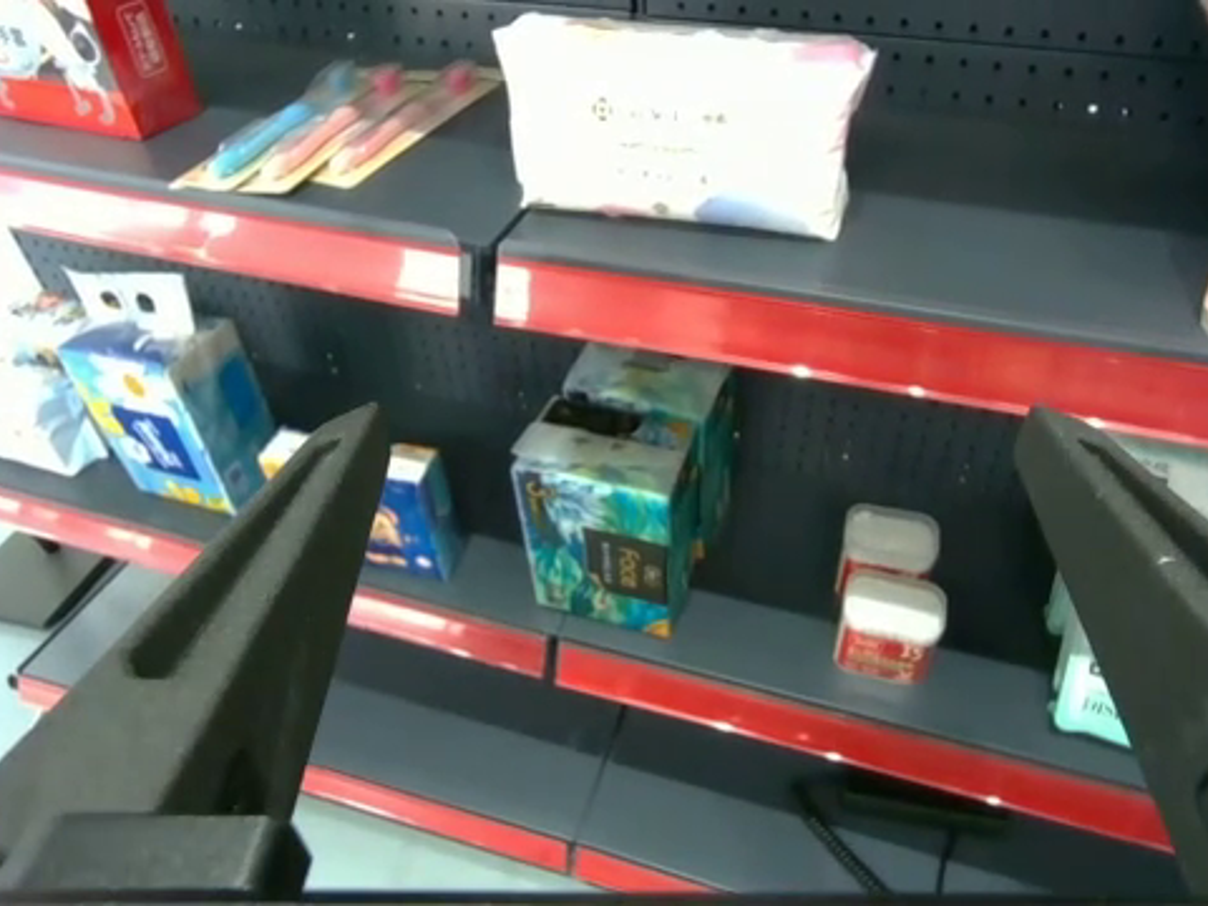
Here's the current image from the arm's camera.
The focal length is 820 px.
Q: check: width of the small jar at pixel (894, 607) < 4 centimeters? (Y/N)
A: N.
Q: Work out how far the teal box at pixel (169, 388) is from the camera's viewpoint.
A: 71.7 centimeters.
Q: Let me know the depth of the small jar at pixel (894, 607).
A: 67.5 centimeters.
